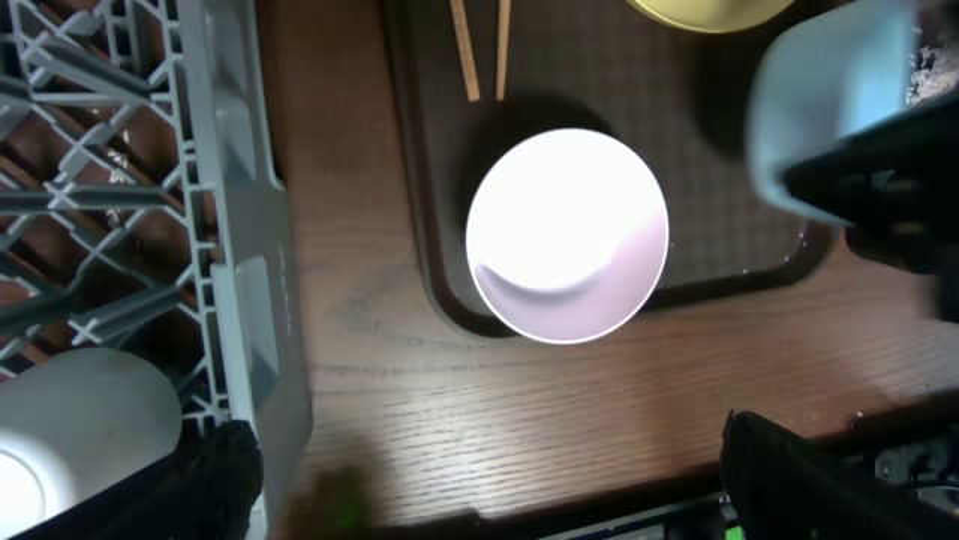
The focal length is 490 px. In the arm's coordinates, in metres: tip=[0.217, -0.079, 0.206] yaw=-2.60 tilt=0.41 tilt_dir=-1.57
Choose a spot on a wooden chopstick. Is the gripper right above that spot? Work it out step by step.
Wooden chopstick: at (474, 87)
Where the gripper would land: (405, 286)
Gap right in the image ≈ 0.042 m
Gap up in the image ≈ 0.122 m
Image right, in the arm's axes = (cos(yaw), sin(yaw)) = (cos(-2.60), sin(-2.60)) = (-0.857, -0.516)
Image up, in the arm's axes = (-sin(yaw), cos(yaw)) = (0.516, -0.857)
Move = gap right * image right + gap up * image up = 0.042 * (-0.857, -0.516) + 0.122 * (0.516, -0.857) = (0.027, -0.126) m
New position = tip + move = (0.217, -0.079) + (0.027, -0.126) = (0.244, -0.205) m
Distance to move = sqrt(0.027^2 + (-0.126)^2) = 0.129 m
Lined up (within 0.02 m)? 0.129 >= 0.02, so no
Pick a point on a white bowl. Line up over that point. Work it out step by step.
White bowl: at (567, 225)
Where the gripper would land: (405, 286)
Gap right in the image ≈ 0.103 m
Gap up in the image ≈ 0.039 m
Image right, in the arm's axes = (cos(yaw), sin(yaw)) = (cos(-2.60), sin(-2.60)) = (-0.857, -0.516)
Image up, in the arm's axes = (-sin(yaw), cos(yaw)) = (0.516, -0.857)
Move = gap right * image right + gap up * image up = 0.103 * (-0.857, -0.516) + 0.039 * (0.516, -0.857) = (-0.068, -0.087) m
New position = tip + move = (0.217, -0.079) + (-0.068, -0.087) = (0.149, -0.166) m
Distance to move = sqrt((-0.068)^2 + (-0.087)^2) = 0.110 m
Already lined up (within 0.02 m)? 0.110 >= 0.02, so no
